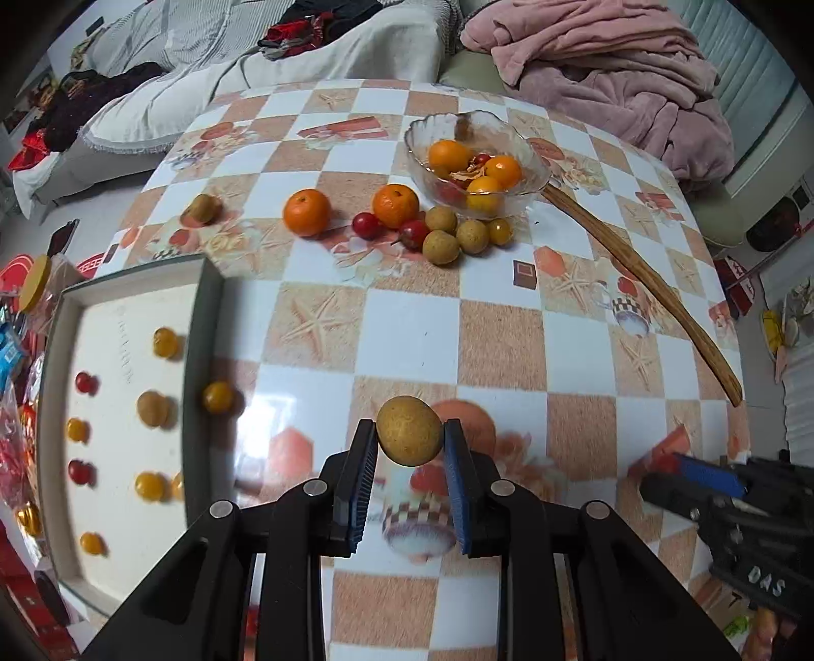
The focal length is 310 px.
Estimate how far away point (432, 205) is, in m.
0.252
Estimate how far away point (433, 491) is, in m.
0.177
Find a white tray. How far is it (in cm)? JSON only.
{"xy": [182, 299], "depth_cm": 20.3}
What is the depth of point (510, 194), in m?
0.201
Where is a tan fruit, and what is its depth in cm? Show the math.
Pixel: (408, 427)
Opposite edges: (401, 395), (418, 465)
Size in the image = √((418 − 401)² + (465 − 395)²) = 72 px
Real size ≈ 2.7 cm
Depth = focal length × real size ÷ size in the image = 310 × 2.7 ÷ 72 = 11.6 cm
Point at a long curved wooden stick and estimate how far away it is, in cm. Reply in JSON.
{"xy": [629, 258], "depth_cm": 24.7}
